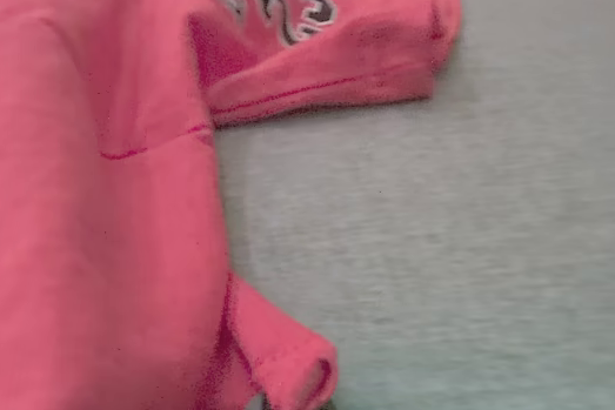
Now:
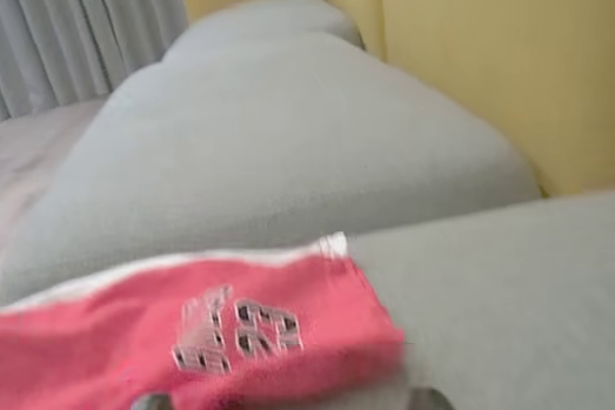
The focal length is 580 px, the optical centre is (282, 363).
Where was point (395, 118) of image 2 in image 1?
out of view
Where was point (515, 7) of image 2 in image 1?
out of view
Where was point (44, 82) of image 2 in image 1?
out of view
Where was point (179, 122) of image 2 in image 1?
out of view
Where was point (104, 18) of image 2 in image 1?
out of view
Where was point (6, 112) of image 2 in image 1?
out of view
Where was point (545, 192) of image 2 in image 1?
out of view
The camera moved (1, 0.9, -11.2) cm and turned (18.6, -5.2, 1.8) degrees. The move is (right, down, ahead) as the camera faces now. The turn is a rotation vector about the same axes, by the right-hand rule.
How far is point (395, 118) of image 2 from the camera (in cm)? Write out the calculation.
Same point in image 1: out of view, so can't triangulate
Depth by eye ≈ 63.8 cm
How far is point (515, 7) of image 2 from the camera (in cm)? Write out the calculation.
Same point in image 1: out of view, so can't triangulate
Depth by eye ≈ 59.6 cm
